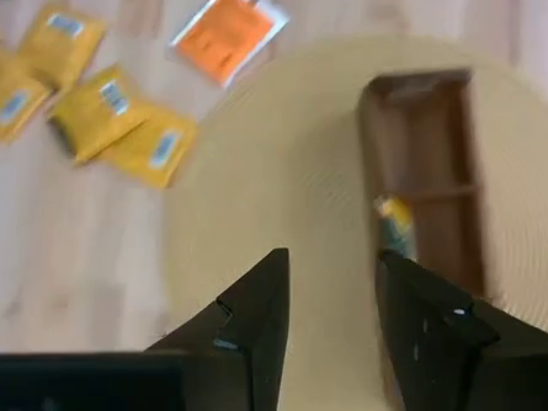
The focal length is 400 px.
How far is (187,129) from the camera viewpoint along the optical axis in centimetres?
34.5

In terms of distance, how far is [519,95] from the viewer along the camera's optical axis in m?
0.322

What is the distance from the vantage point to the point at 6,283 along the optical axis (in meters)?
0.348

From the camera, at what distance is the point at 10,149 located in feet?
1.187

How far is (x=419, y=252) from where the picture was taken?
0.310m

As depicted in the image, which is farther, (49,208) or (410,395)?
(49,208)

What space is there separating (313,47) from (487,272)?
22.9 cm

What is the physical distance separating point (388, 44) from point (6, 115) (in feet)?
1.103

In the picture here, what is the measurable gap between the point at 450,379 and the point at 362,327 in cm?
26.2

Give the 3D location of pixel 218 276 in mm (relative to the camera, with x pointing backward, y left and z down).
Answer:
(-330, 44, 57)

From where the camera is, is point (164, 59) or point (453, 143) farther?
point (164, 59)

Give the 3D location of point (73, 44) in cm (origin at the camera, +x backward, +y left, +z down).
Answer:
(-36.2, 17.5, -14.1)

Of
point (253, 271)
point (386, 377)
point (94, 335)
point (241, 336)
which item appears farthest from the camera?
point (94, 335)

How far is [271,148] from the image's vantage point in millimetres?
338

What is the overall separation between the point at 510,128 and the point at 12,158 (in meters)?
0.425

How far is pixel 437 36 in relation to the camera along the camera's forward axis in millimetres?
336

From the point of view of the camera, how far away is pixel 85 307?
33.9 centimetres

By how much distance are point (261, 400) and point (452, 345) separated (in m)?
0.034

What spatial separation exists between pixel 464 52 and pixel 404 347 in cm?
32.5

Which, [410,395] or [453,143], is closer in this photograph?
[410,395]

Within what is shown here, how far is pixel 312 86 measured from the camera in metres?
0.341

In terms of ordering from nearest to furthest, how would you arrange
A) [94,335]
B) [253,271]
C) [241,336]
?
[241,336] → [253,271] → [94,335]

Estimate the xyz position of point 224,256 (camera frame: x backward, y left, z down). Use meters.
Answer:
(-0.331, 0.039, 0.042)
